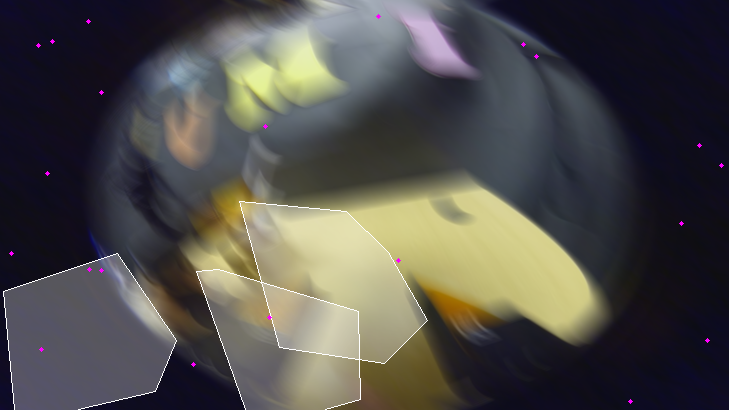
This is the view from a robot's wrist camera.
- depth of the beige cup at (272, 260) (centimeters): 23.0
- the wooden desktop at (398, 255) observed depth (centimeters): 27.8
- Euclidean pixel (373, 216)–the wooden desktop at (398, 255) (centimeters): 15.4
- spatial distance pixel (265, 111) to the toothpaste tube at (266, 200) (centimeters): 38.9
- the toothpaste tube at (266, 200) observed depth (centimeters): 21.5
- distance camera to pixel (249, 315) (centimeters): 7.9
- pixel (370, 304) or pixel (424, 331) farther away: pixel (370, 304)
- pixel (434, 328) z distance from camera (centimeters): 8.7
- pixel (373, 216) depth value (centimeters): 41.3
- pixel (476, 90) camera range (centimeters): 32.6
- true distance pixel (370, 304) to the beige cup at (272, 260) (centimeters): 15.3
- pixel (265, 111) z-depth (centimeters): 39.6
